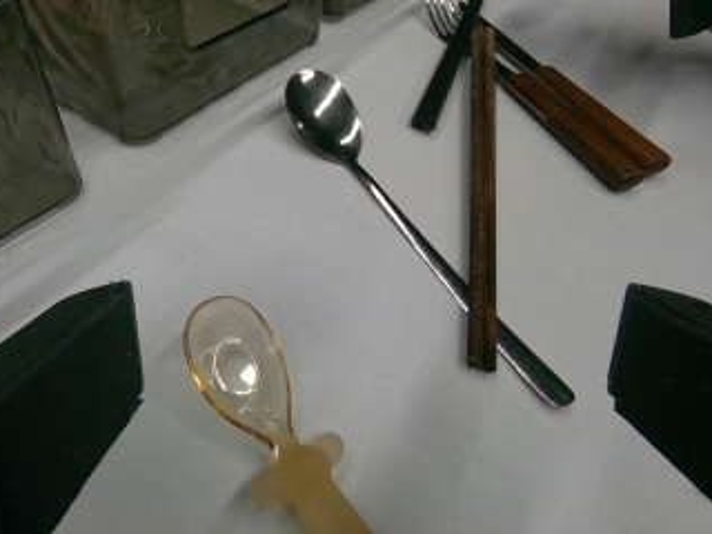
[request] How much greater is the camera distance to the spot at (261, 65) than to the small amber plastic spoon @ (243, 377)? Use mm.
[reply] 109 millimeters
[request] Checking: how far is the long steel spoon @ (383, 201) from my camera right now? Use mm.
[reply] 210 millimeters
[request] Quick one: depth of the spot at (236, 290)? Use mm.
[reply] 171 millimeters
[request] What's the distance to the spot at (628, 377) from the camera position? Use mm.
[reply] 81 millimeters
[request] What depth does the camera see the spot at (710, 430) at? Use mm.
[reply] 69 millimeters
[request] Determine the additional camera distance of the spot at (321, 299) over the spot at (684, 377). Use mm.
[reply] 102 millimeters
